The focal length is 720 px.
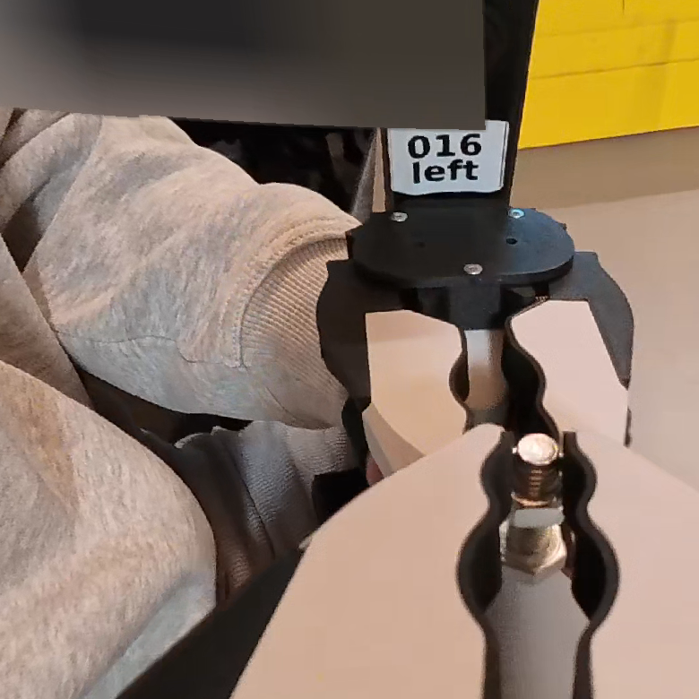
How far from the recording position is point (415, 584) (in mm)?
88

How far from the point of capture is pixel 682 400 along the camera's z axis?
1.087ft

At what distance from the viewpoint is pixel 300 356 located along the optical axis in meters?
0.31

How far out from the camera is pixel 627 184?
478 millimetres

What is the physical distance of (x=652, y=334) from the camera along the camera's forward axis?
369mm

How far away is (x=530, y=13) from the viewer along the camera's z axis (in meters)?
0.21

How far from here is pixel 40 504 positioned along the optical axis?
28.7 centimetres

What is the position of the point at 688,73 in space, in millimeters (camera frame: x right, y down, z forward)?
(230, -185, 480)

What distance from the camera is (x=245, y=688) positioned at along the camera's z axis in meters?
0.08

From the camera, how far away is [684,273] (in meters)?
0.40
